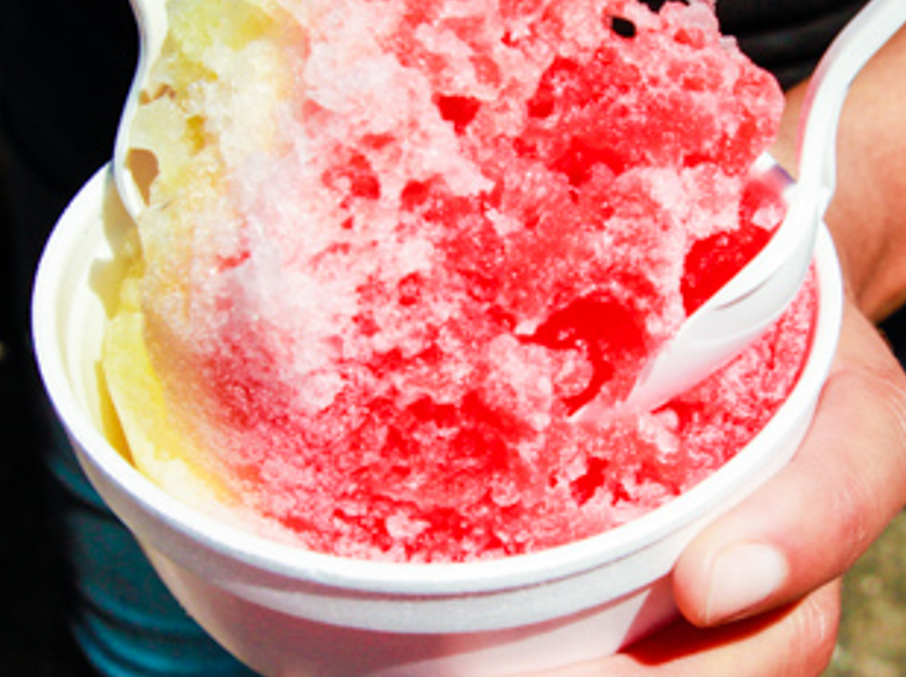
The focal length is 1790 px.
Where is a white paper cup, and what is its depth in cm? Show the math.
Position in the image: (379, 599)
Opposite edges: (80, 458), (672, 605)
Size in pixels = sqrt((672 - 80)^2 + (605 - 458)^2) = 610 px
True size ≈ 8.7 cm
Depth = focal length * true size / size in pixels = 1790 * 8.7 / 610 = 25.5 cm
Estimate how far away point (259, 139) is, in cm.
25.6
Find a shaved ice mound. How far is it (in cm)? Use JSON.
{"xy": [438, 230], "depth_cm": 25.5}
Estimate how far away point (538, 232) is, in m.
0.256
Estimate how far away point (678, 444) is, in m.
0.265
